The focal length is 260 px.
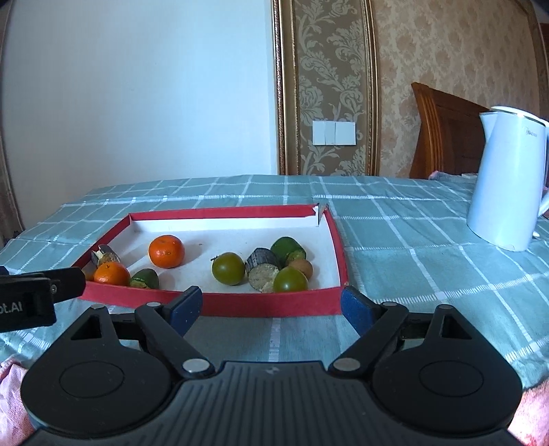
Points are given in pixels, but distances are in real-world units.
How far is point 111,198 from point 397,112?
110.7 cm

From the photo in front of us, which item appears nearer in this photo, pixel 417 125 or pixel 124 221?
pixel 124 221

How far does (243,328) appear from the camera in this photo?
0.699ft

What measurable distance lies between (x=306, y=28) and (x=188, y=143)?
59.6 centimetres

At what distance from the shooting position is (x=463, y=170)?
0.957 meters

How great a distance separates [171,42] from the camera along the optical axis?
68.3cm

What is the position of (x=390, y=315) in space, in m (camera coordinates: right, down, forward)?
(0.042, 0.030, 0.080)

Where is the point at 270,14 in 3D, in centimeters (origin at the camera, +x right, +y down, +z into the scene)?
(-0.6, -73.9, 65.8)

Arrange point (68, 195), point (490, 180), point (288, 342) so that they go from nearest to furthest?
1. point (288, 342)
2. point (490, 180)
3. point (68, 195)

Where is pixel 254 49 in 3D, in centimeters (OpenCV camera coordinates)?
(-6.4, -64.4, 75.8)

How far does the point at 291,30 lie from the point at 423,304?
0.875 metres

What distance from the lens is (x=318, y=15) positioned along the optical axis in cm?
66.6

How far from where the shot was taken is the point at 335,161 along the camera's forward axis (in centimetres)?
90.5

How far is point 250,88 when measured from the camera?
0.818 m

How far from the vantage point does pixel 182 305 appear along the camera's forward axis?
10.2cm

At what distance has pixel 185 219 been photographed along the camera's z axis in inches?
14.99

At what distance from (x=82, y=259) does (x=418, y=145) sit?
1183mm

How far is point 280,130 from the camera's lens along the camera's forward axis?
0.812 meters

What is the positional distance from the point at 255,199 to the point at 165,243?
0.253m

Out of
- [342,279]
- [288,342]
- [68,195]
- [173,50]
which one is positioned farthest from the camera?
[68,195]

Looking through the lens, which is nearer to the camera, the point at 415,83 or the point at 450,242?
the point at 450,242

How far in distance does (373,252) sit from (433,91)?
104.7 cm

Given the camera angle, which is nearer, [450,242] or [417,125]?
[450,242]
